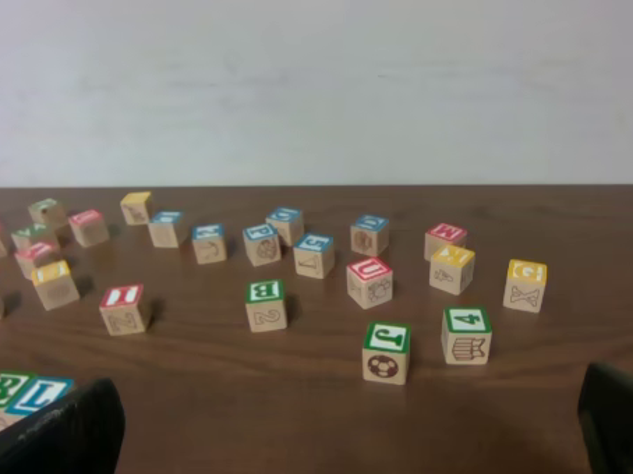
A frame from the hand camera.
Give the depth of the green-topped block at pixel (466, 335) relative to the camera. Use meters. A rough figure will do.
0.32 m.
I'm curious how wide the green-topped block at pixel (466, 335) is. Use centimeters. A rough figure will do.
3 cm.
